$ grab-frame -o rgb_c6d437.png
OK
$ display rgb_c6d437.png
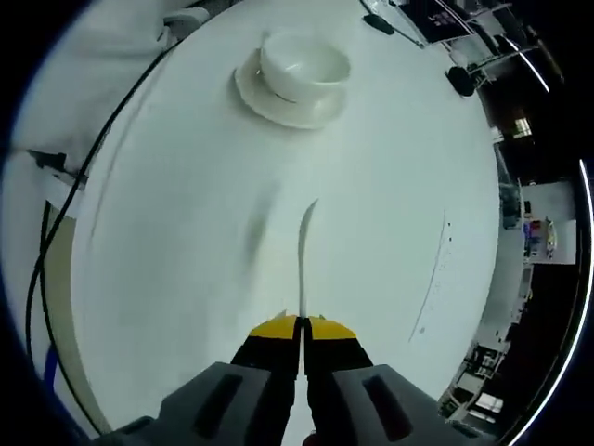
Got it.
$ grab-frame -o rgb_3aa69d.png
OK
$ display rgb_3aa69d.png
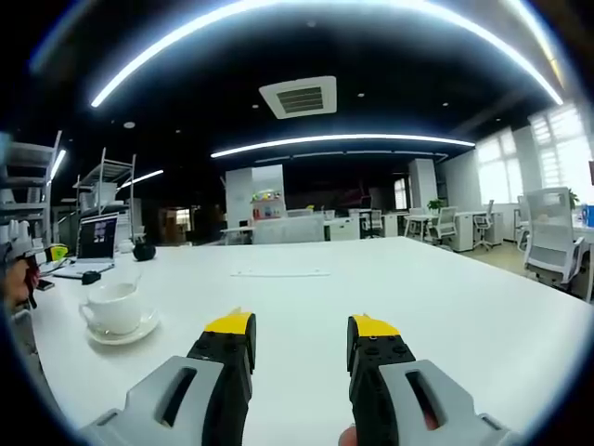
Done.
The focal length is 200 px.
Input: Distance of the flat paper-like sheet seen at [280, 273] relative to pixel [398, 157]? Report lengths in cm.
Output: ~573.5 cm
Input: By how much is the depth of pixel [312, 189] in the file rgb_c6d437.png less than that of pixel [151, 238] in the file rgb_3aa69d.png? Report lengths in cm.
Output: 416.7 cm
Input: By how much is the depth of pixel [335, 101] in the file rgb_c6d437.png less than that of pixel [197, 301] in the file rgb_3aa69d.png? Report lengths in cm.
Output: 13.0 cm
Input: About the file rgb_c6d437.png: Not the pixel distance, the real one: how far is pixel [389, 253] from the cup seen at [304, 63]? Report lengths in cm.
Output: ~28.6 cm
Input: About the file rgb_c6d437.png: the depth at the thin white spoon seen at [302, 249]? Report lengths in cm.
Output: ~22.2 cm
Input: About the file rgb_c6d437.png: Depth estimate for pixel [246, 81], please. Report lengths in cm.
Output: ~17.7 cm
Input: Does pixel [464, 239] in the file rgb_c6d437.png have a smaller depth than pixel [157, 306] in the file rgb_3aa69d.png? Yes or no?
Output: no
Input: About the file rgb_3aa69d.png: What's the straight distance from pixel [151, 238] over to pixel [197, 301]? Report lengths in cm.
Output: ~570.4 cm
